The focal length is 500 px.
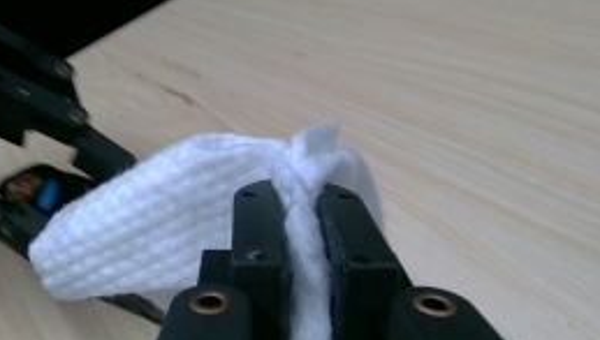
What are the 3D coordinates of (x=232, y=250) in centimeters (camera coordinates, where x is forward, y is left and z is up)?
(7.8, 1.1, -1.3)

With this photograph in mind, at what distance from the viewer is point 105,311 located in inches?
8.77

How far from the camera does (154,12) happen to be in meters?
0.503

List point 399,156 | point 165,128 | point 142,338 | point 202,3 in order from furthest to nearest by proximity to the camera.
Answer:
point 202,3 → point 165,128 → point 399,156 → point 142,338

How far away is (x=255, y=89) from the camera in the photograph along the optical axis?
13.55 inches

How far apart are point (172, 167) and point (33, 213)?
92mm

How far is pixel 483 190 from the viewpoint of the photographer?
0.233 meters

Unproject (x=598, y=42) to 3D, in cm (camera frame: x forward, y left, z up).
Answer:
(29.9, -16.3, 7.0)

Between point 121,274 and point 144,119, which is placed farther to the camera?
point 144,119

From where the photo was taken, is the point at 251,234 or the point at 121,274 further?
the point at 121,274

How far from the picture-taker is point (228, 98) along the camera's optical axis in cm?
34.4

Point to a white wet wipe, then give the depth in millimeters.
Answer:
[149, 220], 118 millimeters

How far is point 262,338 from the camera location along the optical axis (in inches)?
3.01

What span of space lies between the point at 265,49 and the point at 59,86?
0.202 m

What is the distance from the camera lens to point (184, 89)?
36.8 cm

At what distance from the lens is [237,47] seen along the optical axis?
398 millimetres

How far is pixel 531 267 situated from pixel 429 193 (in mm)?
55
